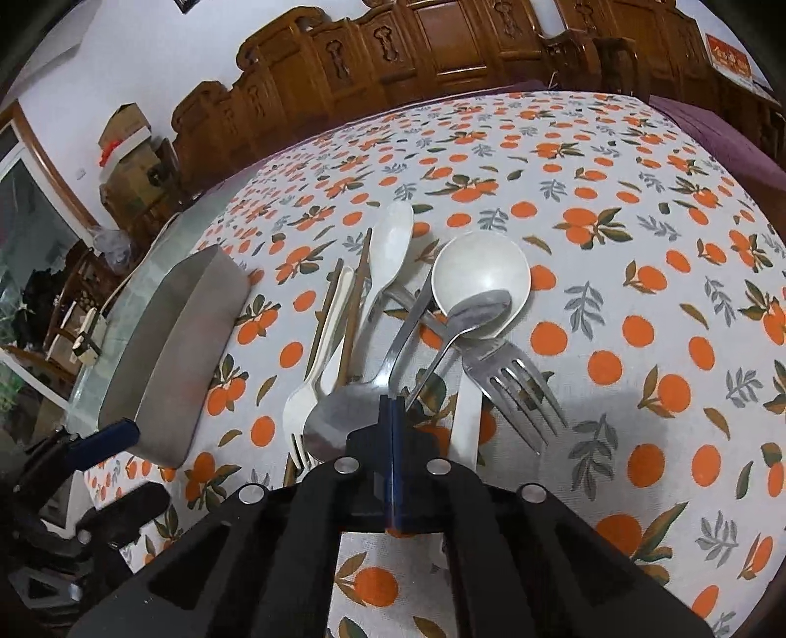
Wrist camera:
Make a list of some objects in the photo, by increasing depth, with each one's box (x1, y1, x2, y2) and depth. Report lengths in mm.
1. metal fork: [386, 284, 568, 454]; 121 mm
2. metal spoon: [303, 271, 433, 462]; 133 mm
3. wooden chopstick: [283, 259, 344, 487]; 149 mm
4. white plastic fork: [282, 266, 354, 471]; 150 mm
5. metal spoon: [406, 290, 512, 410]; 150 mm
6. white ladle: [430, 231, 531, 567]; 161 mm
7. wooden chopstick: [336, 228, 372, 387]; 192 mm
8. white ladle: [319, 202, 414, 395]; 193 mm

